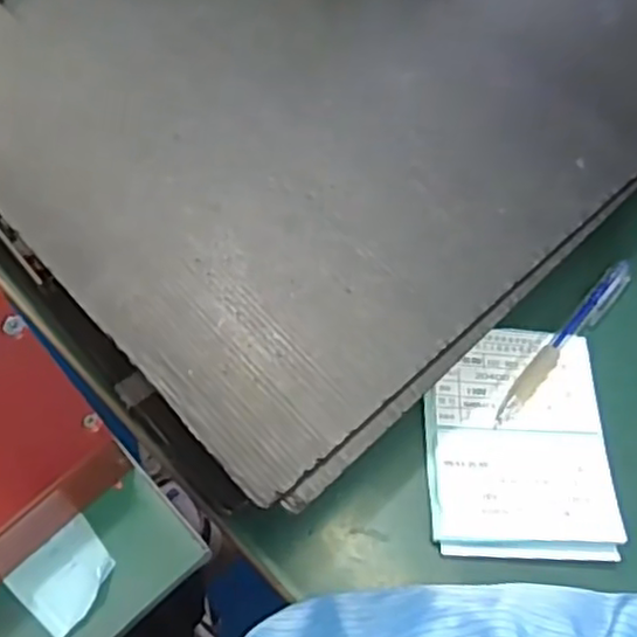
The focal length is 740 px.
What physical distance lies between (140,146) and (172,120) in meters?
0.024

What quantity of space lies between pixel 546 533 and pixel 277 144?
253mm

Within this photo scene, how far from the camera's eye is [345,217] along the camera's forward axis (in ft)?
1.303

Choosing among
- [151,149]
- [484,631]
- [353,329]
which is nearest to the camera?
[484,631]

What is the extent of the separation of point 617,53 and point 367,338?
0.783 feet

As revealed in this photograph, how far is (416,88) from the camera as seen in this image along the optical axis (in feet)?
1.428

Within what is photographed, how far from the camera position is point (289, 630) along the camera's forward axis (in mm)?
359

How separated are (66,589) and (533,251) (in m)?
0.295

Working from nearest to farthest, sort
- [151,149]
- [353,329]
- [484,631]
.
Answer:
[484,631] → [353,329] → [151,149]

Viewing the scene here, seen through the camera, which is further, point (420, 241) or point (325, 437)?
point (420, 241)

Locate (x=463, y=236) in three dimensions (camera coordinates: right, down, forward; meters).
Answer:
(0.076, -0.043, 0.398)

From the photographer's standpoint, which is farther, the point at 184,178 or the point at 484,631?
the point at 184,178

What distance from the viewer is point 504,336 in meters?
0.450

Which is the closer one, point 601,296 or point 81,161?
point 81,161

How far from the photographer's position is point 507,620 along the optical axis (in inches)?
12.96

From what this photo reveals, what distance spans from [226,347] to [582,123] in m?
0.240

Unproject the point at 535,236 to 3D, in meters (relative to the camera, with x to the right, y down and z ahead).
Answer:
(0.113, -0.043, 0.398)

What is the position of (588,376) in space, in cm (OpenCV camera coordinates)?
(15.4, 3.3, 43.6)

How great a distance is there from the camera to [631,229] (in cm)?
48.2

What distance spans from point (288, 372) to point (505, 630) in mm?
148

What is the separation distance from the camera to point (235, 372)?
14.09 inches

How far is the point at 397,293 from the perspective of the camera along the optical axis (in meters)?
0.380

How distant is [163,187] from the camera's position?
0.398 meters
